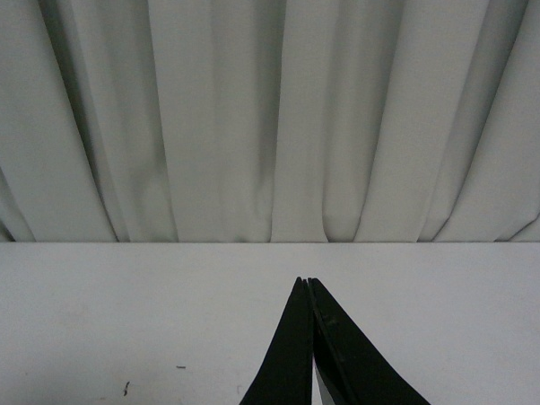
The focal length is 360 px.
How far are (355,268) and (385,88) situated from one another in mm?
244

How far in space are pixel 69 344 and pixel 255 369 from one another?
41.5 cm

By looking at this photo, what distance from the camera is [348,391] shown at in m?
0.061

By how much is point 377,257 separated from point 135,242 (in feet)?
1.209

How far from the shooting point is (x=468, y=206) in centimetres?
49.6

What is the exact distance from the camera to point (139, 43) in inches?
15.22

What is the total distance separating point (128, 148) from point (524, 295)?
54.4 cm

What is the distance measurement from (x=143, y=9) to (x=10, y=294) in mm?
395

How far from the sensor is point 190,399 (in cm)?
34.2

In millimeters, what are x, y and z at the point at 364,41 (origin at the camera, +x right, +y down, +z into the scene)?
(101, -172, 383)

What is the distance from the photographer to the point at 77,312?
434 millimetres

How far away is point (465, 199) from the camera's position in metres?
0.489

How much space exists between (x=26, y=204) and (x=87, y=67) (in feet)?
0.800

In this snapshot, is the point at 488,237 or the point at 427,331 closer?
the point at 427,331

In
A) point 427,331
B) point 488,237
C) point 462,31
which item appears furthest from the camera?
point 488,237

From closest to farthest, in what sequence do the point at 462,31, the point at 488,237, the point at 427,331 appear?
the point at 462,31
the point at 427,331
the point at 488,237

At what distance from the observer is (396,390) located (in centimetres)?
6.1

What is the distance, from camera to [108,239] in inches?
21.55

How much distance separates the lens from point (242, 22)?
1.199 feet

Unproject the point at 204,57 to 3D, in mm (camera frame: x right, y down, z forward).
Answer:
(-69, -152, 375)

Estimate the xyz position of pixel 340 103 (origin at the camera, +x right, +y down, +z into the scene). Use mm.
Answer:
(82, -115, 416)

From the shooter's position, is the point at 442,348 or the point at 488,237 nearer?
the point at 442,348

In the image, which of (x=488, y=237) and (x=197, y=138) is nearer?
(x=197, y=138)
